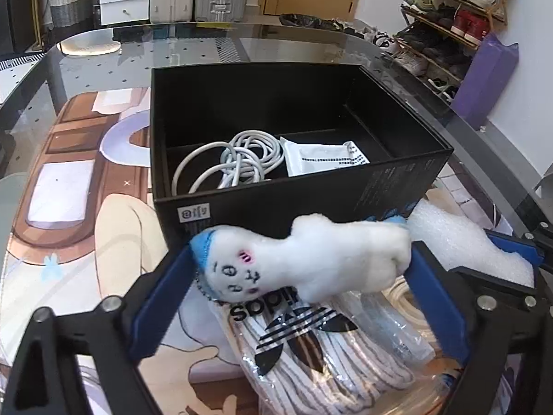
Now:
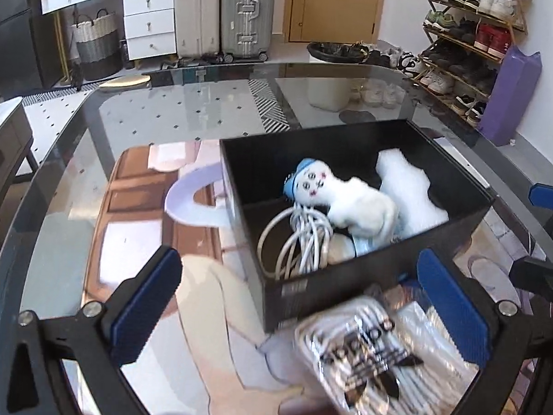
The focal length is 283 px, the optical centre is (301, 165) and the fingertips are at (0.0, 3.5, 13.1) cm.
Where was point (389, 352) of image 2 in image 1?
[314, 311]
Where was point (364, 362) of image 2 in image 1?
[283, 321]
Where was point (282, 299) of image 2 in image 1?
[182, 229]
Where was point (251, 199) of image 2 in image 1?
[185, 137]
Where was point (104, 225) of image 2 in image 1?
[40, 166]
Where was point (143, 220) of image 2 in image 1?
[77, 160]
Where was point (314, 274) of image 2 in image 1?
[218, 194]
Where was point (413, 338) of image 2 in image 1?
[346, 297]
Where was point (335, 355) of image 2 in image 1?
[248, 308]
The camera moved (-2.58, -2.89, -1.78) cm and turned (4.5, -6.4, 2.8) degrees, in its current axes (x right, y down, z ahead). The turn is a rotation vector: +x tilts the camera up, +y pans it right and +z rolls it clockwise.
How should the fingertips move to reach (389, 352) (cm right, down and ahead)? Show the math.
Match in image 1: (314, 311)
Lens distortion: too large to triangulate
Depth: about 12.2 cm
Right of the camera: about 4.7 cm
Down from the camera: about 10.0 cm
Offset = (right, down, depth) - fingertips = (4.7, 10.0, 12.2) - (0.0, 3.5, 13.1) = (4.7, 6.5, -0.9) cm
Between the fingers? no
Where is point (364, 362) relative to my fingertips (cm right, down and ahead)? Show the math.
Match in image 1: (283, 321)
Lens distortion: too large to triangulate
Depth: about 11.9 cm
Right of the camera: about 3.3 cm
Down from the camera: about 10.3 cm
Offset = (right, down, depth) - fingertips = (3.3, 10.3, 11.9) - (0.0, 3.5, 13.1) = (3.3, 6.8, -1.2) cm
Between the fingers? no
